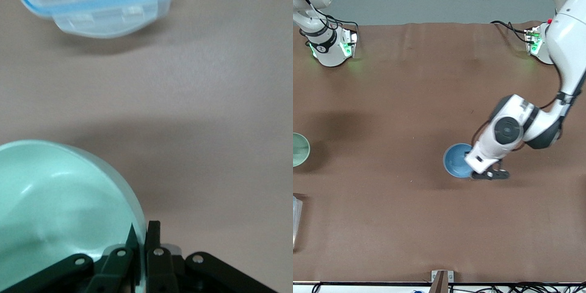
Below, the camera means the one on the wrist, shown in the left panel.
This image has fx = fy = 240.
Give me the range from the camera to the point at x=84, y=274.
about 10.7 centimetres

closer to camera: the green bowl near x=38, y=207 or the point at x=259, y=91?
the green bowl near x=38, y=207

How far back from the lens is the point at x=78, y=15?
about 19.3 centimetres

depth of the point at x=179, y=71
about 25.1 centimetres

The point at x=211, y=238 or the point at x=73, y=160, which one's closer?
the point at x=73, y=160

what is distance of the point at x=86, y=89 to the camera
about 26.1 centimetres

